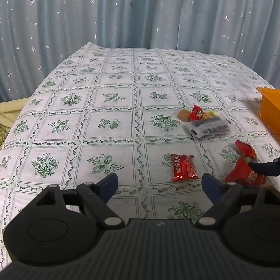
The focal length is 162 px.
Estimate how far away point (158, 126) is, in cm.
28.7
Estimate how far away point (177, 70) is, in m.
0.48
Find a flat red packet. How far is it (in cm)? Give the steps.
Pixel: (183, 168)
Endpoints: (172, 168), (194, 167)
Size in the image = √((194 - 172)² + (168 - 167)²) = 22 px
True size ≈ 3.0 cm
Distance from the camera = focal length × true size / size in the image = 162 × 3.0 / 22 = 22.1 cm
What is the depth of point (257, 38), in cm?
73.9
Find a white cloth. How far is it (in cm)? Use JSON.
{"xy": [113, 120], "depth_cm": 28.6}
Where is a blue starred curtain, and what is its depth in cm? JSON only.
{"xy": [164, 23], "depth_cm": 61.0}
